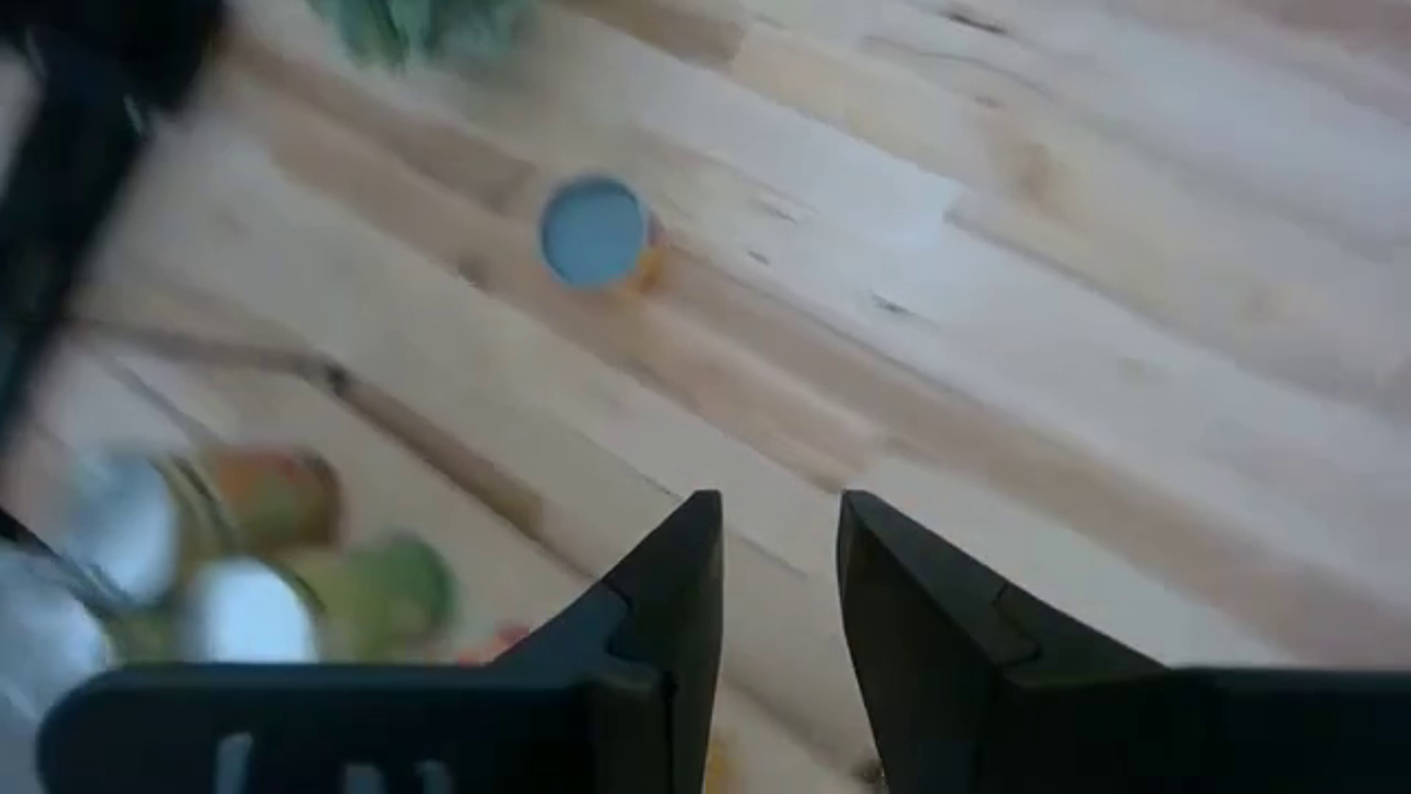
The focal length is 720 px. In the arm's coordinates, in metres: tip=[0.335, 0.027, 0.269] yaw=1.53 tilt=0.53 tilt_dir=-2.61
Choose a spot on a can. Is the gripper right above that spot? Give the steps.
Can: pixel (600, 228)
Going straight down, the gripper lands at: (896, 476)
Error right in the picture ≈ -0.155 m
Error up in the picture ≈ 0.137 m
Picture right, in the arm's axes = (cos(yaw), sin(yaw)) = (cos(1.53), sin(1.53)) = (0.041, 0.999)
Picture up, in the arm's axes = (-sin(yaw), cos(yaw)) = (-0.999, 0.041)
Move = error right × picture right + error up × picture up = -0.155 × (0.041, 0.999) + 0.137 × (-0.999, 0.041) = (-0.143, -0.149) m
Goal = tip + move = (0.335, 0.027) + (-0.143, -0.149) = (0.192, -0.122) m
Distance to move = √((-0.143)² + (-0.149)²) = 0.207 m
Lined up (within 0.02 m)? 0.207 ≥ 0.02, so no
